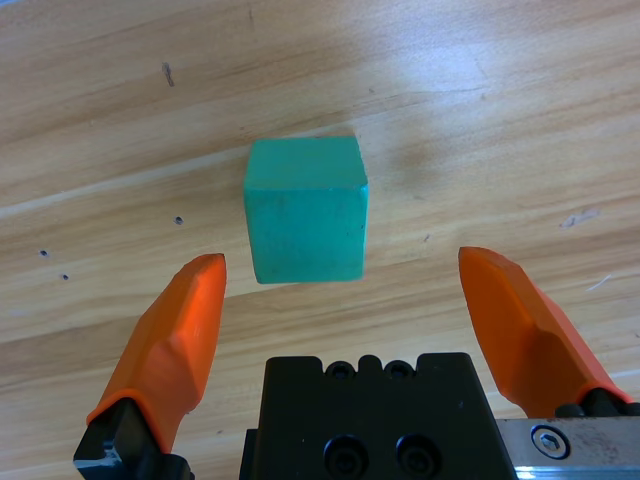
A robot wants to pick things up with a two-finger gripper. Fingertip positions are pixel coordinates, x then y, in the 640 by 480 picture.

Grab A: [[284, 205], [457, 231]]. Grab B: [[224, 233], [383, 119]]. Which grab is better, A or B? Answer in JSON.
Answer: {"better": "B", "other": "finger_hits_object"}

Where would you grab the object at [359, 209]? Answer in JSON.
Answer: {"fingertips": [[229, 195], [383, 191]]}

